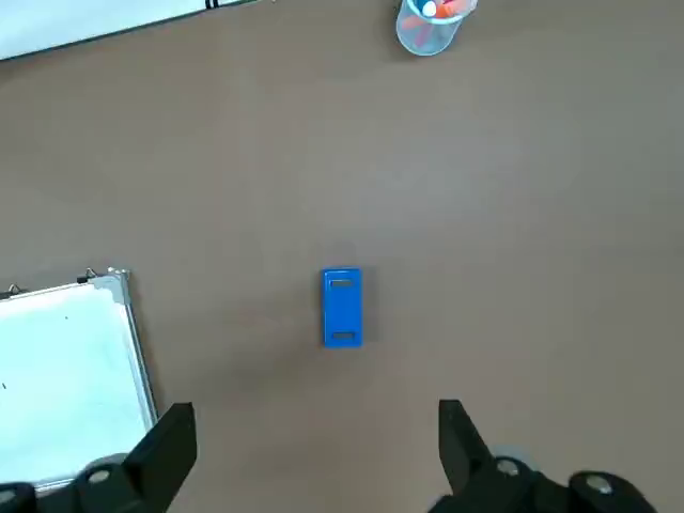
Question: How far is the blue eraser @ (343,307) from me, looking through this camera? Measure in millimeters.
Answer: Roughly 564 mm.

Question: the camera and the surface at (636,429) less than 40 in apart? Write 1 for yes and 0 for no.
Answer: 1

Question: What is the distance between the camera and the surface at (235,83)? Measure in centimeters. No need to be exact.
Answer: I'd say 58 cm.

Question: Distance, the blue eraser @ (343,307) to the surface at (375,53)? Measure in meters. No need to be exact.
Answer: Close to 0.35 m.

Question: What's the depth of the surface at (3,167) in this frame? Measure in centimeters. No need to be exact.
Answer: I'd estimate 60 cm.

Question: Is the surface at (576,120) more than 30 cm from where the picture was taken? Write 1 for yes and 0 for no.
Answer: 1

